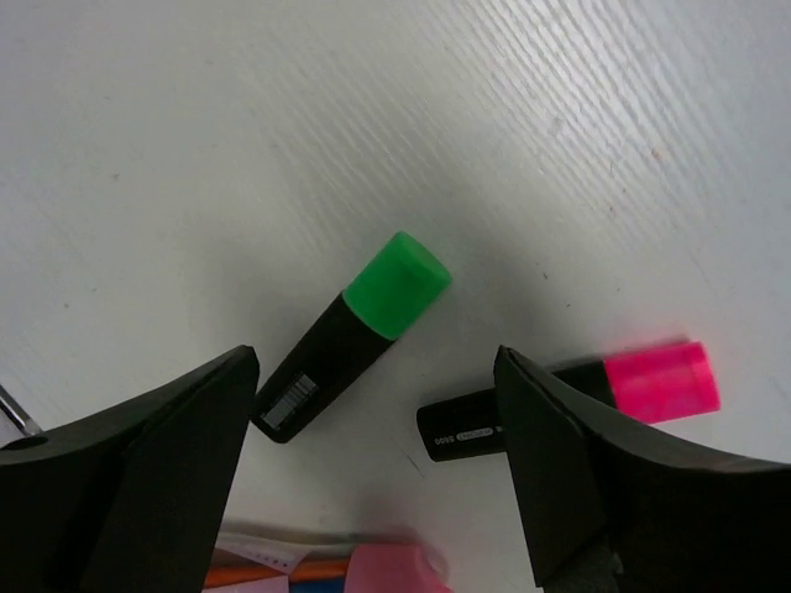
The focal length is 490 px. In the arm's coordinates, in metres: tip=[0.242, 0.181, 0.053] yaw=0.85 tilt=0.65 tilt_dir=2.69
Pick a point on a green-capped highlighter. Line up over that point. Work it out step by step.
Green-capped highlighter: at (352, 335)
Where the gripper would land: (393, 329)
Gap right in the picture ≈ -0.015 m
Gap up in the picture ≈ -0.004 m
Picture right, in the arm's axes = (cos(yaw), sin(yaw)) = (cos(0.85), sin(0.85)) = (0.660, 0.751)
Picture up, in the arm's axes = (-sin(yaw), cos(yaw)) = (-0.751, 0.660)
Move = gap right × picture right + gap up × picture up = -0.015 × (0.660, 0.751) + (-0.004) × (-0.751, 0.660) = (-0.007, -0.014) m
Goal = tip + move = (0.242, 0.181) + (-0.007, -0.014) = (0.235, 0.167) m
Length of the move = √((-0.007)² + (-0.014)²) = 0.016 m
Lined up before moving (within 0.02 m)? 0.016 < 0.02, so yes
